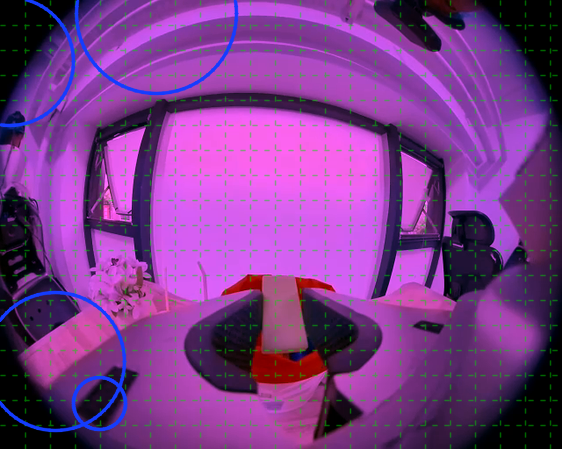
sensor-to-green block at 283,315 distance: 3 inches
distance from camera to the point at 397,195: 28 inches
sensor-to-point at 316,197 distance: 30 inches
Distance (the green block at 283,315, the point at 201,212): 30 inches
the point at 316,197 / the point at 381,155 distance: 26 inches
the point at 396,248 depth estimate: 29 inches
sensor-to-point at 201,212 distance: 27 inches
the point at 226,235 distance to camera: 28 inches
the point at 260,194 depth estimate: 28 inches
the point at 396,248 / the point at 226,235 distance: 45 inches
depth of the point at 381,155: 31 inches
